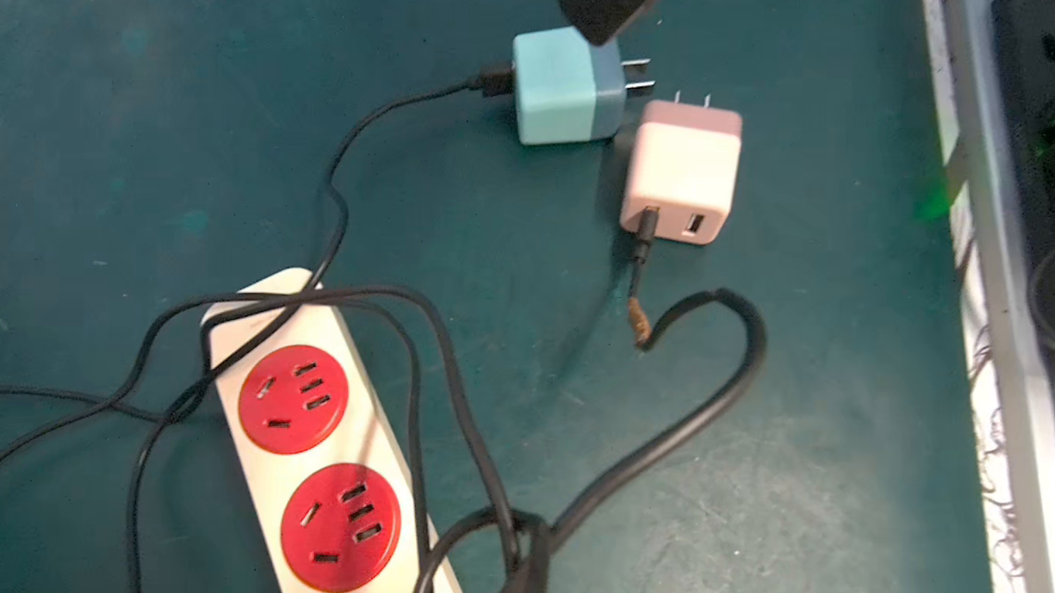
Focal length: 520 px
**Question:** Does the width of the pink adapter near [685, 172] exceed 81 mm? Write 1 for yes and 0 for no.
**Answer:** 0

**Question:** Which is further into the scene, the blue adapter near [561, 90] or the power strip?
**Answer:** The blue adapter.

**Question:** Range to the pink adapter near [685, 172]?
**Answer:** About 198 mm.

